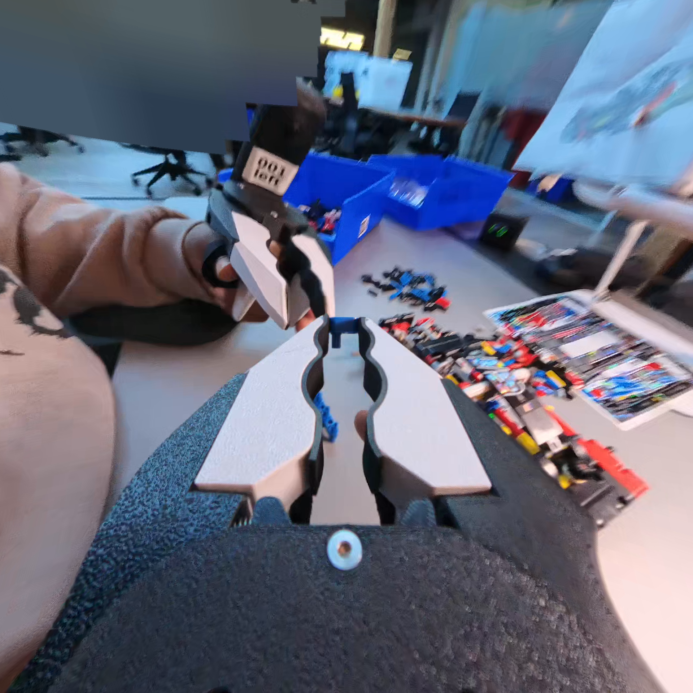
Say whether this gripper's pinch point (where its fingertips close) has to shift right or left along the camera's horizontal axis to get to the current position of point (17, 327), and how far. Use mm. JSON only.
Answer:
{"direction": "left", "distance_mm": 233}

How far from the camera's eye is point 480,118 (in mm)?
4623

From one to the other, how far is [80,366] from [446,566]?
30.2cm

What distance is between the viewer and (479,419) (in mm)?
79

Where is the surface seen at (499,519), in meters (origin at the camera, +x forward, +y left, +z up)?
(0.058, -0.030, -0.034)

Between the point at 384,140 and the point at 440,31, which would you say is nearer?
the point at 384,140

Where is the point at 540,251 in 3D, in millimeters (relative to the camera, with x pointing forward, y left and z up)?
(613, -410, 201)

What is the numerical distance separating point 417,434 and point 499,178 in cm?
80.1

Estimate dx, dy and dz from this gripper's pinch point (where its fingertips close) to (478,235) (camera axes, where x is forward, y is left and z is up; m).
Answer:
(0.511, -0.301, 0.239)

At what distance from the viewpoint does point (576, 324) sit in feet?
1.329

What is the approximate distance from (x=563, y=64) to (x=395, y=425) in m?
5.569

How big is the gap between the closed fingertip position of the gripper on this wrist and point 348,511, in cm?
13.9

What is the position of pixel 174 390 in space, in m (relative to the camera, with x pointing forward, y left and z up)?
(0.263, 0.156, -0.040)

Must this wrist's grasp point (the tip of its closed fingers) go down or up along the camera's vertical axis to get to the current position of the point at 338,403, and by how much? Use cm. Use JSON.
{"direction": "down", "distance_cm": 6.8}

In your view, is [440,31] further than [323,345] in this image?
Yes

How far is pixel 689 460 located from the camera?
0.265 metres

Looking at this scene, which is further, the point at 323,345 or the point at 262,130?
the point at 262,130

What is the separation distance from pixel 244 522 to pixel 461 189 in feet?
2.379

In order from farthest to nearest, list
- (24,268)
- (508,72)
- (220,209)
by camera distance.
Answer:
(508,72)
(24,268)
(220,209)

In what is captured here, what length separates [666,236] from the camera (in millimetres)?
1849

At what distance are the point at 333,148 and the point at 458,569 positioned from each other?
4.861 meters

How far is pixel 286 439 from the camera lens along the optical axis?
73 mm

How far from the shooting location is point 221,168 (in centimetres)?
297.8

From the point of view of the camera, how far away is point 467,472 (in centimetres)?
6.6

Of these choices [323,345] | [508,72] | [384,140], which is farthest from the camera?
[508,72]

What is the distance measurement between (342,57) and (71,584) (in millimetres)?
5407

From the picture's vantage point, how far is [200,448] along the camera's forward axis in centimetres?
7.1
